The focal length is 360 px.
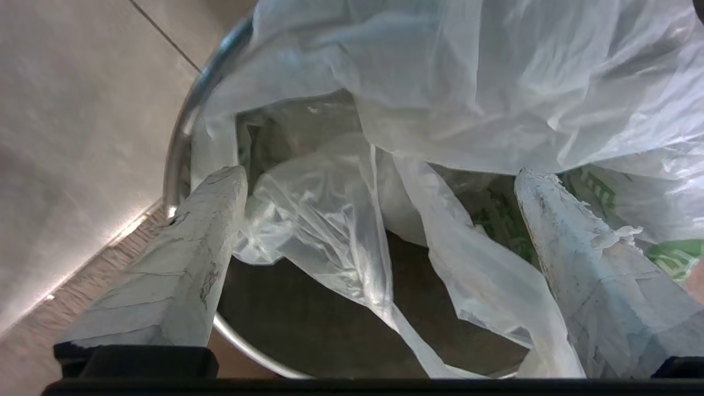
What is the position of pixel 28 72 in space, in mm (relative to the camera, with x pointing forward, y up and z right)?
(358, 131, -328)

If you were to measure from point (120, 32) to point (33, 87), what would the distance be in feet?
0.37

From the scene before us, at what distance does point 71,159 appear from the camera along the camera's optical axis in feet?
1.32

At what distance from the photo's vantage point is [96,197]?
1.399ft

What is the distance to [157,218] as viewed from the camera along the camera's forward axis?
447 mm

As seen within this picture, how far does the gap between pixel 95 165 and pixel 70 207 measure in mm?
72

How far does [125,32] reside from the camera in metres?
0.35

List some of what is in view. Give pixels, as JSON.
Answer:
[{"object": "bag", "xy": [467, 83]}]

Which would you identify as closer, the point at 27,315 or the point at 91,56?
the point at 91,56

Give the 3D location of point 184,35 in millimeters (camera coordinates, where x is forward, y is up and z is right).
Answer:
(352, 165, -167)

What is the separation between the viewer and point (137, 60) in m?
0.36

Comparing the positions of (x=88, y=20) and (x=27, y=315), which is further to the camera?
(x=27, y=315)

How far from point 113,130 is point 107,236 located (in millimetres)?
145

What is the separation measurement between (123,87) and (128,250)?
0.21 m

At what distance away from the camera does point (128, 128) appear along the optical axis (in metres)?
0.39

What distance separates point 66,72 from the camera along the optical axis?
1.183 feet

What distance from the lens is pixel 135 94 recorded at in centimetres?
37.5
